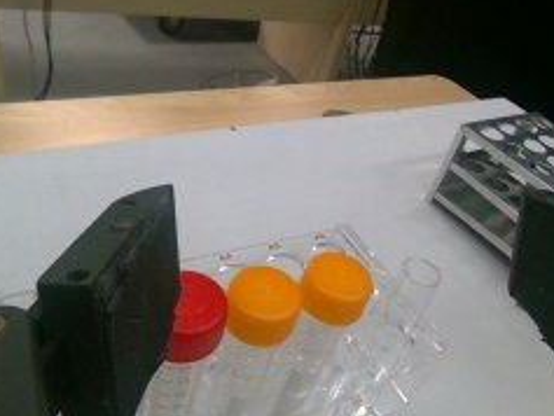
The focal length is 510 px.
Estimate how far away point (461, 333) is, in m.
0.315
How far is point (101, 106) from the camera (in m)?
0.452
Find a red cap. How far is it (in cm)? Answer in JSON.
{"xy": [199, 312], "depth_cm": 12.1}
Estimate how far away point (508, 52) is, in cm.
122.1
